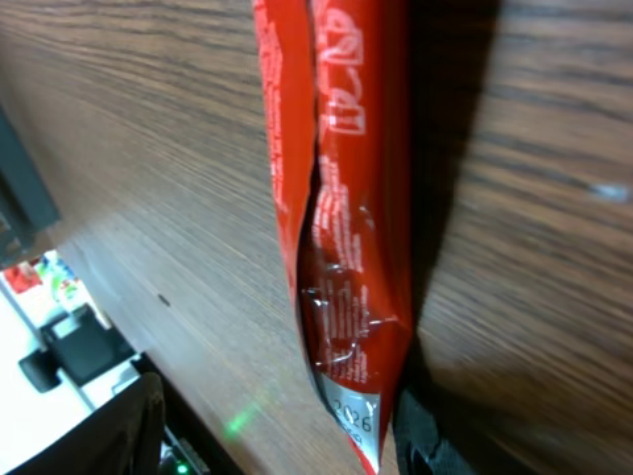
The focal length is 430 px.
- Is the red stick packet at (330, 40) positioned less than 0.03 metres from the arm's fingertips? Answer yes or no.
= no
